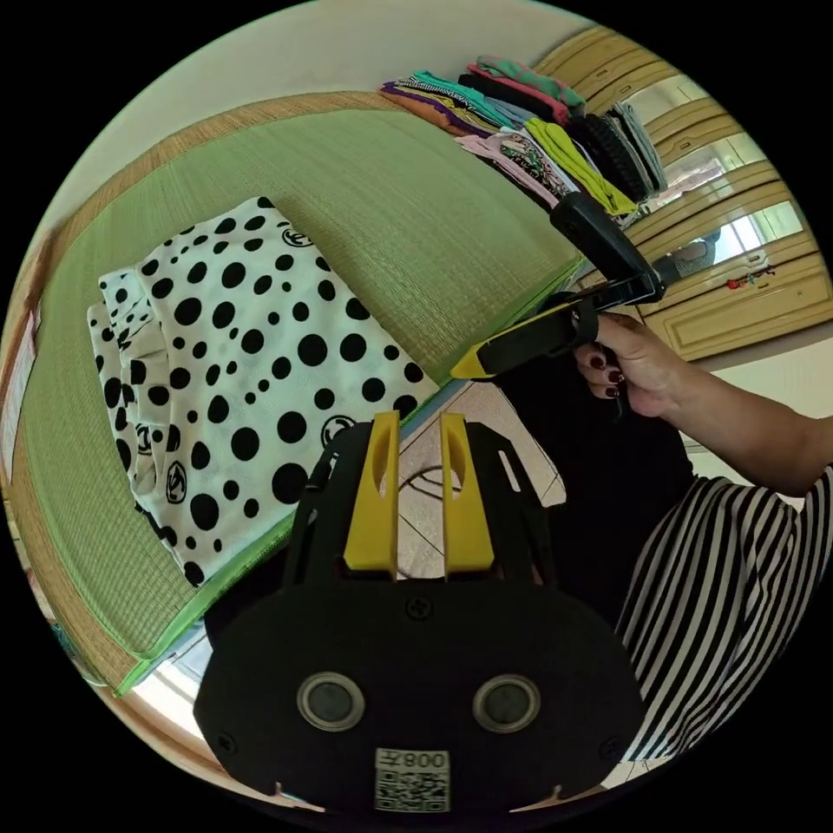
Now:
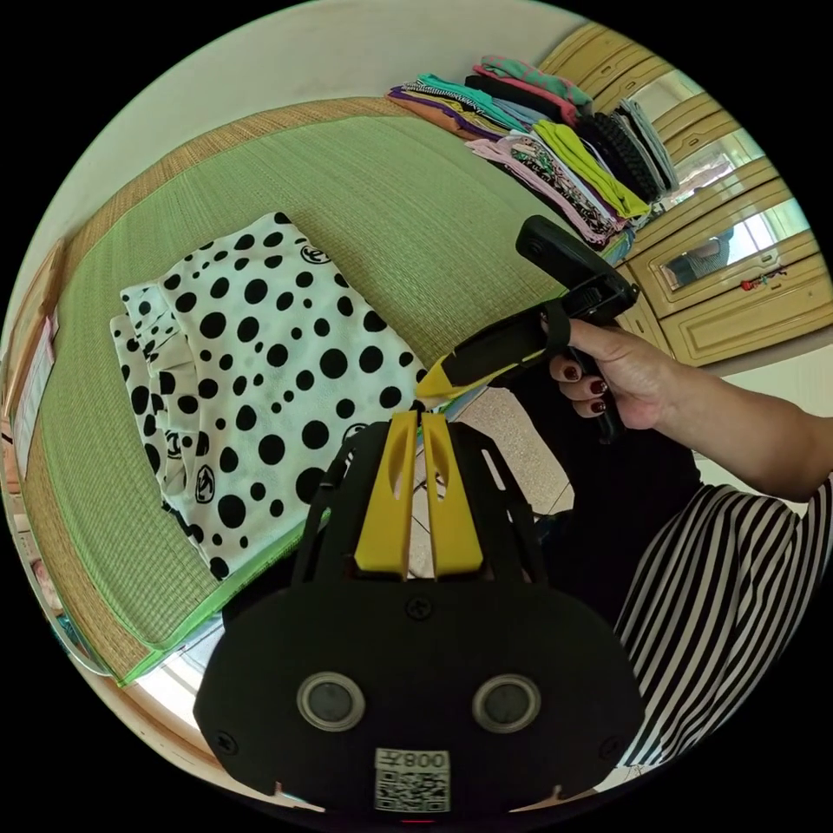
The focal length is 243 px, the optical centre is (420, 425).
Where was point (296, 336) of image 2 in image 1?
[273, 321]
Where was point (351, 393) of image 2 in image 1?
[331, 382]
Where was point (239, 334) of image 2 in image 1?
[214, 320]
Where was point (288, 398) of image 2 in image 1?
[263, 388]
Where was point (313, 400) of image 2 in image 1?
[290, 389]
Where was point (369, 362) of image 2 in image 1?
[351, 350]
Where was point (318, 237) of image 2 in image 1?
[301, 222]
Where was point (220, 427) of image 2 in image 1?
[192, 420]
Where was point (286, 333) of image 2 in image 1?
[263, 318]
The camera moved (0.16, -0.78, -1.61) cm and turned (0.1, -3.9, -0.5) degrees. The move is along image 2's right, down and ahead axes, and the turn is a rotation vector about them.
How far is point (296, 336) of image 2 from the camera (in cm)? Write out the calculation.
Match in image 1: (273, 321)
Lens distortion: too large to triangulate
Estimated depth ≈ 21.1 cm
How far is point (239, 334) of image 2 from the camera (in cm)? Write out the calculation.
Match in image 1: (214, 320)
Lens distortion: too large to triangulate
Estimated depth ≈ 19.4 cm
